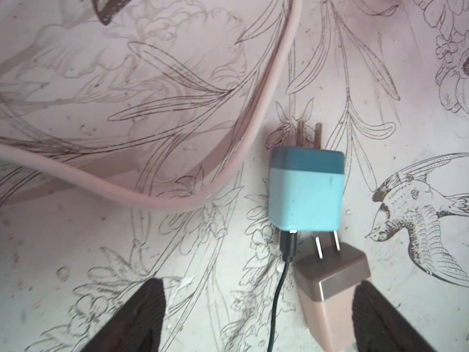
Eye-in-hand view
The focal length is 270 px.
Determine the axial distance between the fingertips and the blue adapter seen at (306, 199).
about 6.1 cm
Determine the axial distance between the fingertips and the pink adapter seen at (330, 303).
about 3.6 cm
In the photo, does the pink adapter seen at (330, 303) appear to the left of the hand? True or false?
false
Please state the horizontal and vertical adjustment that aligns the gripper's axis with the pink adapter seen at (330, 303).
right 3.9 cm and down 5.8 cm
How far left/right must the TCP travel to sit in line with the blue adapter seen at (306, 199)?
right 2.6 cm
